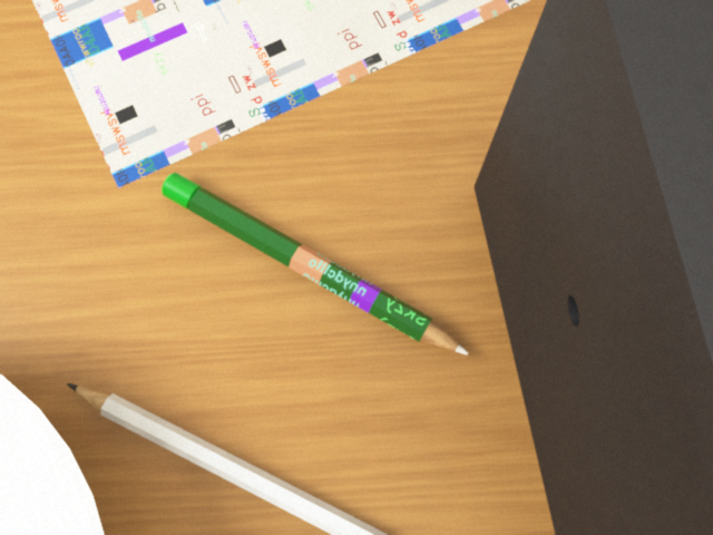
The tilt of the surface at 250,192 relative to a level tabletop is 0 degrees.
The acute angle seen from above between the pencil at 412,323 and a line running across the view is 30 degrees.
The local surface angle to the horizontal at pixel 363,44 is 0 degrees.
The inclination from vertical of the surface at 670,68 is 90 degrees.
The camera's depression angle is 75 degrees.
